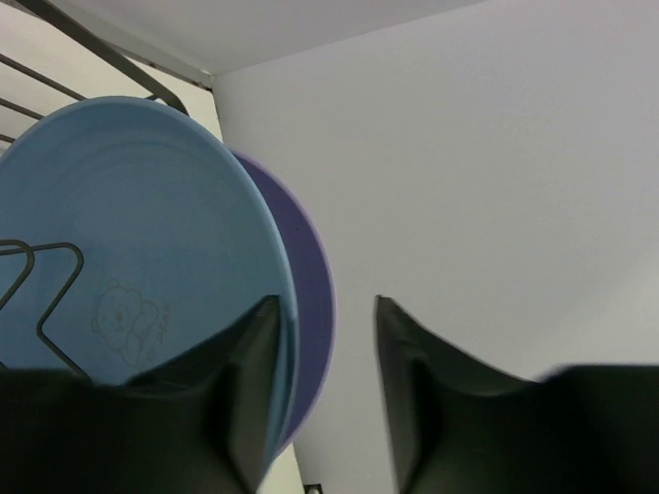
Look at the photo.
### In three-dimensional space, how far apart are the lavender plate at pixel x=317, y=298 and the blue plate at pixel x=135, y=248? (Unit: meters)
0.094 meters.

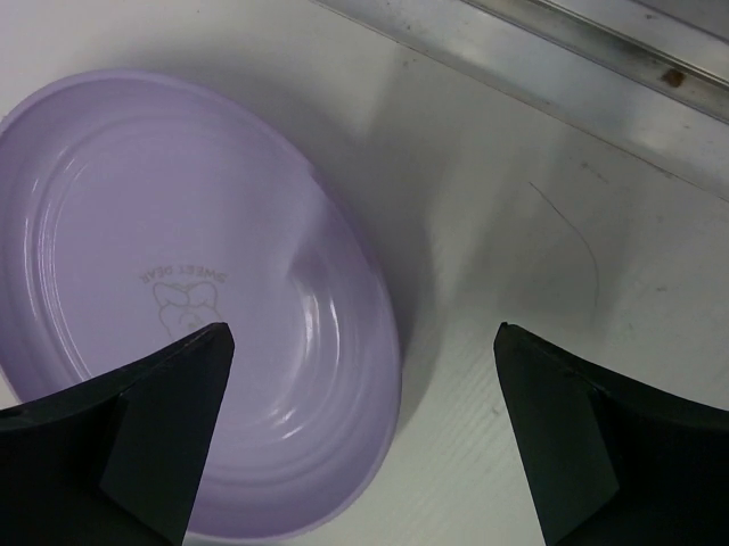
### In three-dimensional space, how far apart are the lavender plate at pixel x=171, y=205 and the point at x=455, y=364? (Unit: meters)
0.126 meters.

